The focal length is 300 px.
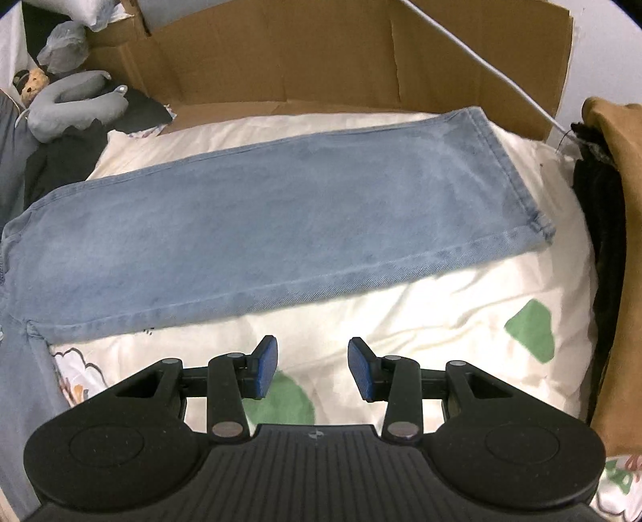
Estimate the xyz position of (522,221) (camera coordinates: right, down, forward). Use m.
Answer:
(0.199, -0.053, 0.237)

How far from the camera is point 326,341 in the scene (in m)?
0.226

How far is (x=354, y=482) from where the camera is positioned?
0.141 ft

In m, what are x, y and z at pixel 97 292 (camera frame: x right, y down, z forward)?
(-0.268, 0.021, 0.293)

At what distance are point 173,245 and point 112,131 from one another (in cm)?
37.8

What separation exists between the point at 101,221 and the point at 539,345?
1.757 feet

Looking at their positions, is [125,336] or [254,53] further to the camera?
[254,53]

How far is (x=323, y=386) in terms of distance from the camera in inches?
8.20

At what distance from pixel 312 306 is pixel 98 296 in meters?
0.264

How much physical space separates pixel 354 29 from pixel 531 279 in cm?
37.8

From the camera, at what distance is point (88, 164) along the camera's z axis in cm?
40.5

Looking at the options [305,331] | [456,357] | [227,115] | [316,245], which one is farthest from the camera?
[227,115]

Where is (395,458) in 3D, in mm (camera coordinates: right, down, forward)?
(15, 35, 48)

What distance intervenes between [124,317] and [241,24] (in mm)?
481

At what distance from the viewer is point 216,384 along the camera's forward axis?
0.076 m

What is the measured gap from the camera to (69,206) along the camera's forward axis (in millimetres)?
369

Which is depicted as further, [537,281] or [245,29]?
[245,29]

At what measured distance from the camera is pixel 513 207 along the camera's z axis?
0.809 feet

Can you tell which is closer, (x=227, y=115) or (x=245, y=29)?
(x=245, y=29)

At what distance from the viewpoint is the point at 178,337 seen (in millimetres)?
253

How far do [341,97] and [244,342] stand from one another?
0.397m

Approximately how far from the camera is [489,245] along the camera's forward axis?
0.235 m

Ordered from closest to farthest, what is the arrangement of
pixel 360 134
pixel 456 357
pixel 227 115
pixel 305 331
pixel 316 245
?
1. pixel 456 357
2. pixel 305 331
3. pixel 316 245
4. pixel 360 134
5. pixel 227 115
